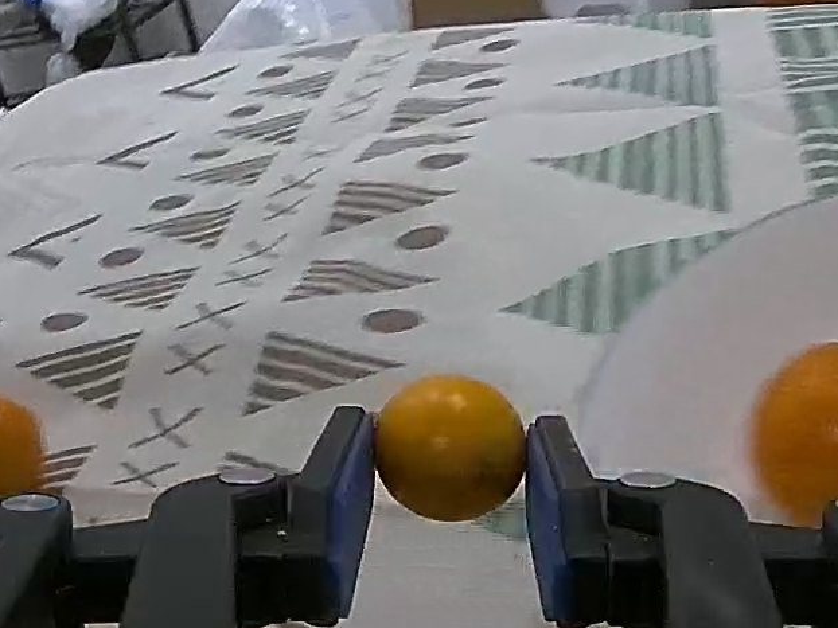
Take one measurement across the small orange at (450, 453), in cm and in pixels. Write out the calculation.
Real span ≈ 2.0 cm
Endpoints: (450, 374), (450, 521)
Span in the image = 521 - 374 = 147 px
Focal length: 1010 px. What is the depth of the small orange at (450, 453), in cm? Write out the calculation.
Distance from the camera = focal length * real span / span in the image = 1010 * 2.0 / 147 = 13.7 cm
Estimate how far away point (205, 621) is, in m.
0.069
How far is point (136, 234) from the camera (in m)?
0.401
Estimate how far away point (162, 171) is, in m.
0.456
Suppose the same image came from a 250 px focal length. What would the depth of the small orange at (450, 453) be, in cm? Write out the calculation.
Distance from the camera = focal length * real span / span in the image = 250 * 2.0 / 147 = 3.4 cm
